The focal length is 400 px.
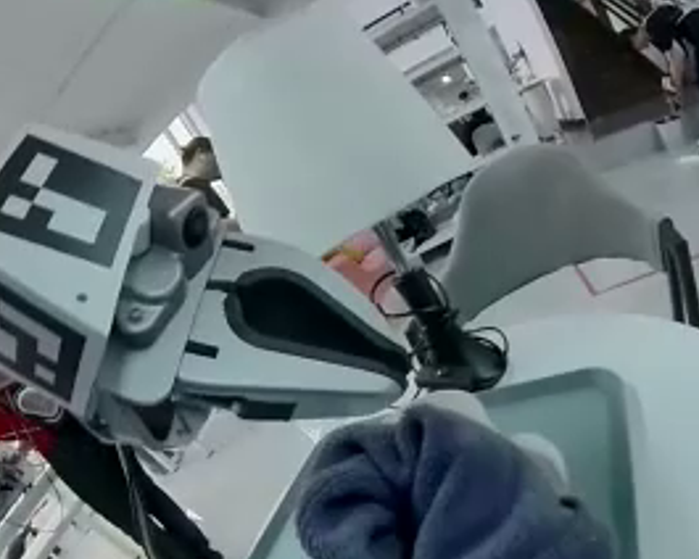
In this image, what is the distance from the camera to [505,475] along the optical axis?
8.6 centimetres

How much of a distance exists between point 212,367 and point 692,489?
10.08 inches

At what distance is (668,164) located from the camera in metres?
2.56

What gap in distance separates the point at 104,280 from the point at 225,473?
2.41 metres

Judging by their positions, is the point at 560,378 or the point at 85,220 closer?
the point at 85,220

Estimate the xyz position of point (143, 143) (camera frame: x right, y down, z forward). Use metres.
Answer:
(-2.105, -1.443, 4.129)

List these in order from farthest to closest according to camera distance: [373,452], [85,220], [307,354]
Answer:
[307,354] → [85,220] → [373,452]

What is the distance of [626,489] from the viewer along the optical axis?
173 millimetres

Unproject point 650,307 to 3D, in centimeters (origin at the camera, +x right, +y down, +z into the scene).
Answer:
(115.7, 4.8, 129.2)

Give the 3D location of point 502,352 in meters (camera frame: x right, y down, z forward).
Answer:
(0.152, 0.068, 0.373)

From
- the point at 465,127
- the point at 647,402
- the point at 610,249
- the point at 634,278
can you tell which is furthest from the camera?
the point at 465,127

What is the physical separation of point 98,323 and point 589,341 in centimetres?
36.8

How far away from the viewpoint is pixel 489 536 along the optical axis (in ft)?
0.25

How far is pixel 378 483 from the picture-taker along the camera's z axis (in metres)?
0.09

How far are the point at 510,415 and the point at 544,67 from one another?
5181mm

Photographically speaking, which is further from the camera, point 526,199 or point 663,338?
point 526,199

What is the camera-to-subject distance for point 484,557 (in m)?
0.07

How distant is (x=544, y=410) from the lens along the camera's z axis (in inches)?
11.18

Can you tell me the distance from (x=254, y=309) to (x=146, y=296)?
54mm

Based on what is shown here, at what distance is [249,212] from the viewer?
32.3 centimetres

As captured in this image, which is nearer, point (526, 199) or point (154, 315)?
point (154, 315)

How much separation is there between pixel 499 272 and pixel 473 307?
9.2cm

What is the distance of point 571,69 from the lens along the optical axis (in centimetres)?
404.1
